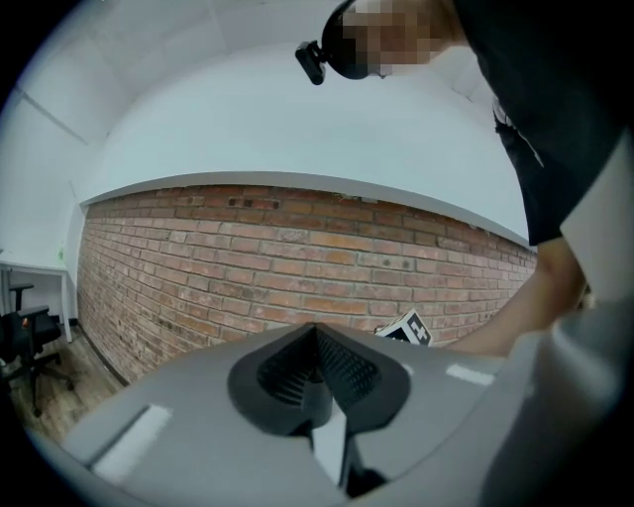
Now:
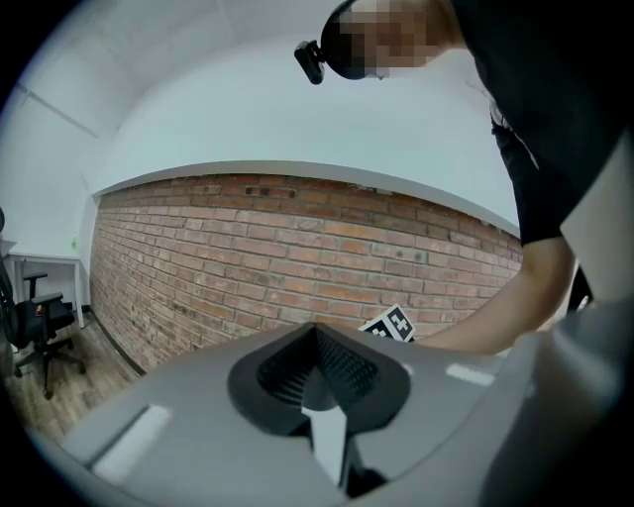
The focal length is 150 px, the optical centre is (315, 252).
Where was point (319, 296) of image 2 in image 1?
[305, 309]
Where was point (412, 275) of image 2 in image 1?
[400, 284]
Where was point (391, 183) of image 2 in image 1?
[376, 191]
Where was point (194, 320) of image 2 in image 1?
[180, 336]
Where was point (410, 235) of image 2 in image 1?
[397, 243]
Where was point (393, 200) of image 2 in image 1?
[379, 208]
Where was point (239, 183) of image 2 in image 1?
[222, 194]
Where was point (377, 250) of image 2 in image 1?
[364, 259]
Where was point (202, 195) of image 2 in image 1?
[186, 207]
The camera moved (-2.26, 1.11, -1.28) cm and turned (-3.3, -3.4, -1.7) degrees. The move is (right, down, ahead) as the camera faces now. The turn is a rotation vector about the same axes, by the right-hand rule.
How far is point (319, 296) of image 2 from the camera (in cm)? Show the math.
In image 1: (305, 309)
Lens distortion: small
With the camera's turn undone = (305, 309) rotated by (3.3, 3.4, 1.7) degrees = (313, 299)
Shift in x = 313 - 319 = -6 px, too small to triangulate
Depth by eye ≈ 52.8 cm
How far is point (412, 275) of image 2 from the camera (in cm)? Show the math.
In image 1: (400, 284)
Lens distortion: too large to triangulate
Depth by eye ≈ 51.7 cm
